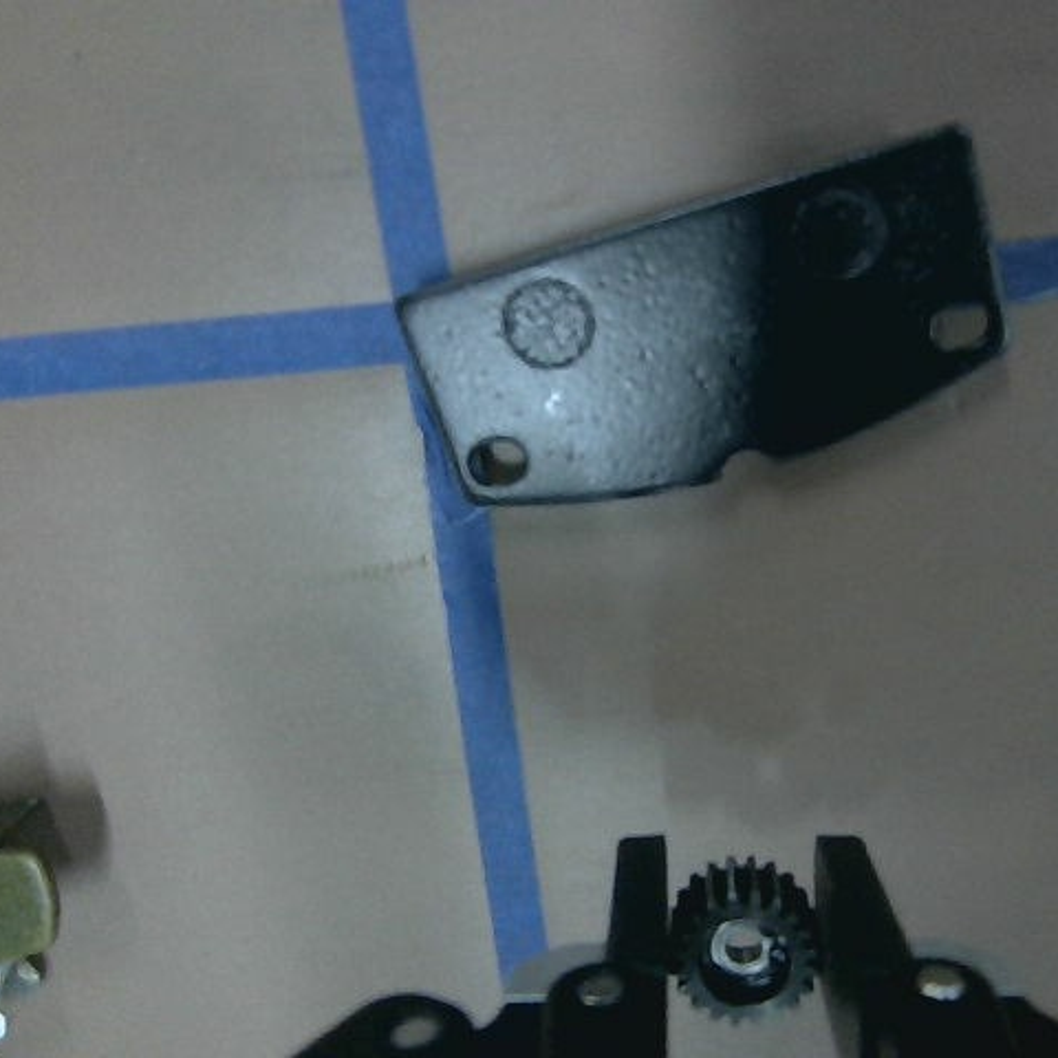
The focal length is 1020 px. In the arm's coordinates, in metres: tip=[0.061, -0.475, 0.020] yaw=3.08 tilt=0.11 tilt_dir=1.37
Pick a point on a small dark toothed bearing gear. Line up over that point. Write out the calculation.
Small dark toothed bearing gear: pixel (746, 924)
Spot straight below the gripper: (739, 899)
Offset right in the picture ≈ 0.001 m
Offset up in the picture ≈ 0.001 m
Picture right, in the arm's axes = (cos(yaw), sin(yaw)) = (cos(3.08), sin(3.08)) = (-0.998, 0.062)
Picture up, in the arm's axes = (-sin(yaw), cos(yaw)) = (-0.062, -0.998)
Move = offset right × picture right + offset up × picture up = 0.001 × (-0.998, 0.062) + 0.001 × (-0.062, -0.998) = (-0.001, -0.001) m
Target = tip + move = (0.061, -0.475) + (-0.001, -0.001) = (0.060, -0.476) m
Distance to move = √((-0.001)² + (-0.001)²) = 0.001 m
Lined up already (within 0.02 m)? 0.001 < 0.02, so yes
